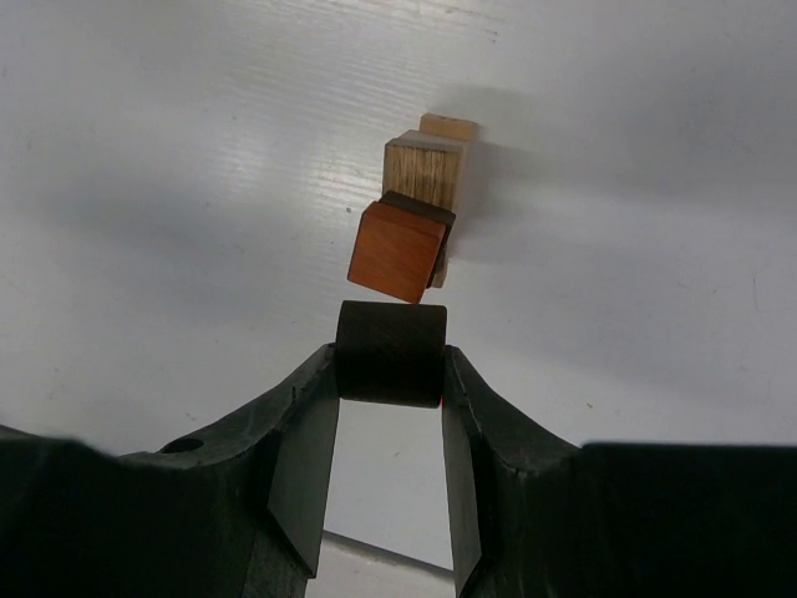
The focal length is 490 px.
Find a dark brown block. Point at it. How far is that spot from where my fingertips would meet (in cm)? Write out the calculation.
Where the fingertips would meet: pixel (391, 357), depth ≈ 14.9 cm
Dark brown block: pixel (392, 348), depth ≈ 13.3 cm
Ahead = object depth − fingertip depth = 13.3 − 14.9 = -1.6 cm
Right of the fingertips ≈ 0.1 cm
Down from the fingertips ≈ -0.4 cm
Distance = √(ahead² + right² + down²) = √((-1.6)² + 0.1² + (-0.4)²) = 1.7 cm
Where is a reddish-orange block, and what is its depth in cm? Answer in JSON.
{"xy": [399, 253], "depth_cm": 18.0}
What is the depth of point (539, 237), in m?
0.26
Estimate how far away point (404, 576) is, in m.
0.41
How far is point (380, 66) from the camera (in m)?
0.23
